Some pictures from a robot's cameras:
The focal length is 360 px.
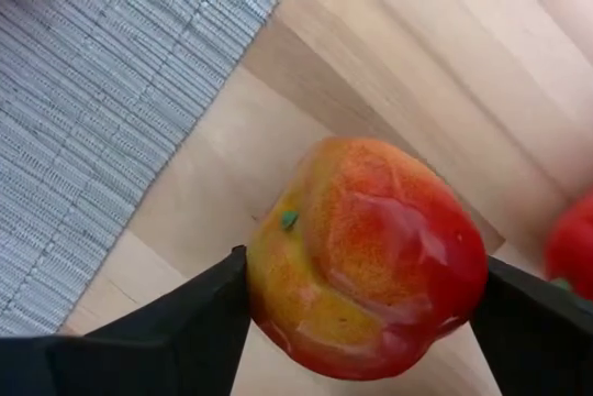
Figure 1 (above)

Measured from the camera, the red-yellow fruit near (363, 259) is 3.1 in away.
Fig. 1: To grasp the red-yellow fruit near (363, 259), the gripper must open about 2.2 in.
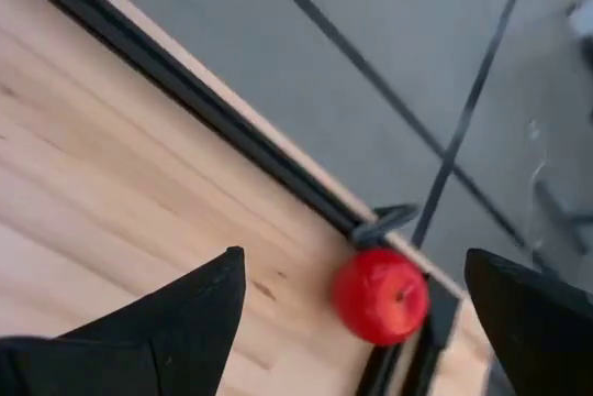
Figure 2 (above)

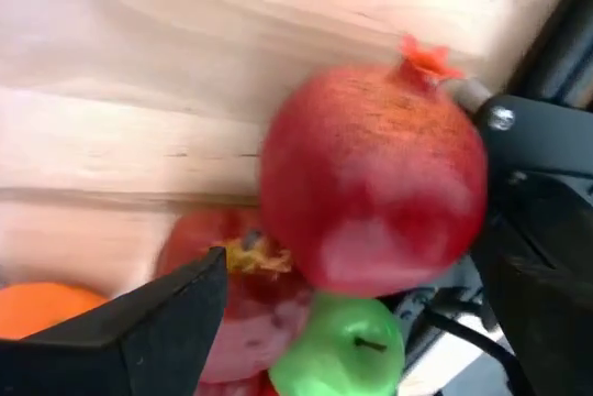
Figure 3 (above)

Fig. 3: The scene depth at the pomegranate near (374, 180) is 3.9 in.
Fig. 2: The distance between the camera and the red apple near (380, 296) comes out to 11.4 in.
